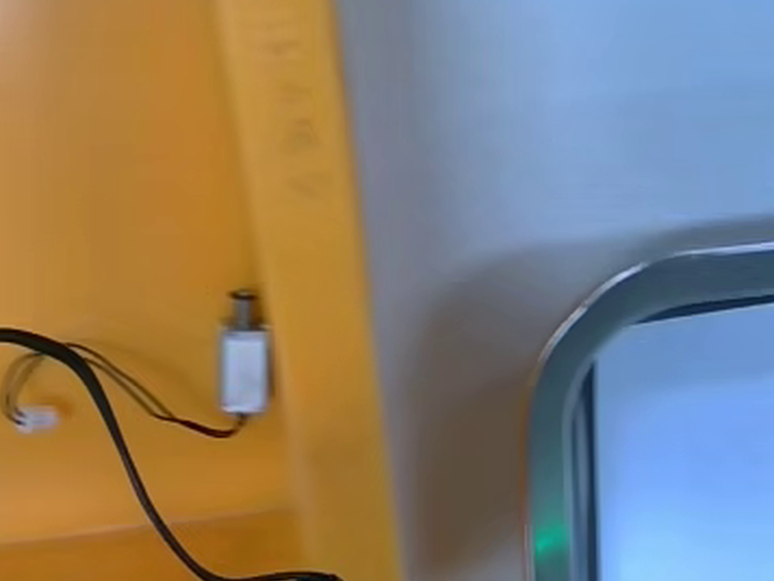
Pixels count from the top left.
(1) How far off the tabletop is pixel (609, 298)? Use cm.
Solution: Approximately 2.8 centimetres
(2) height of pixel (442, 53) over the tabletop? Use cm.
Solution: Approximately 0.0 centimetres
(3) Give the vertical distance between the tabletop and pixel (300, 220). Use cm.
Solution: Approximately 6.7 centimetres
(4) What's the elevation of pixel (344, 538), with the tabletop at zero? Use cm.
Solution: Approximately 6.7 centimetres
